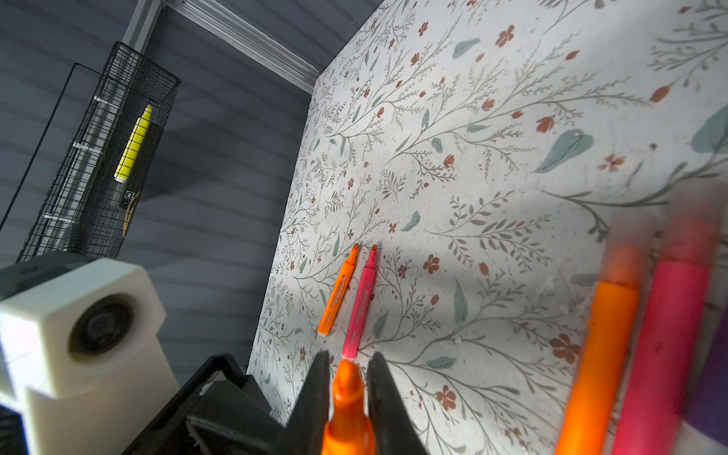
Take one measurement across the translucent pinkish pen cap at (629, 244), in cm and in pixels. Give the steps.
Physical size ≈ 4.0 cm
Edges: (620, 285), (638, 208)
Size in pixels = √((638 - 620)² + (285 - 208)²) = 79 px
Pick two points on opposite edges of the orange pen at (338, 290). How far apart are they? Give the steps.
Physical size ≈ 12.0 cm
Edges: (321, 334), (357, 243)
Size in pixels = √((357 - 321)² + (334 - 243)²) = 98 px
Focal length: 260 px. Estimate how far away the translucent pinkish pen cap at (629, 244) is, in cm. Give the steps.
Depth = focal length × physical size / size in pixels = 260 × 4.0 / 79 = 13.2 cm
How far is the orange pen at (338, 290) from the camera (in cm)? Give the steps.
Depth = focal length × physical size / size in pixels = 260 × 12.0 / 98 = 31.8 cm
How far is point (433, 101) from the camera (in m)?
0.282
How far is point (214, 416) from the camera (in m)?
0.108
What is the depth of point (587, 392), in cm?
12.0
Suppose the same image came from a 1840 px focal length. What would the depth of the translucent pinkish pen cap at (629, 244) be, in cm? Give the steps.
Depth = focal length × physical size / size in pixels = 1840 × 4.0 / 79 = 93.2 cm
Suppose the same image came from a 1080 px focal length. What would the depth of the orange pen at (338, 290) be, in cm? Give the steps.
Depth = focal length × physical size / size in pixels = 1080 × 12.0 / 98 = 132.2 cm
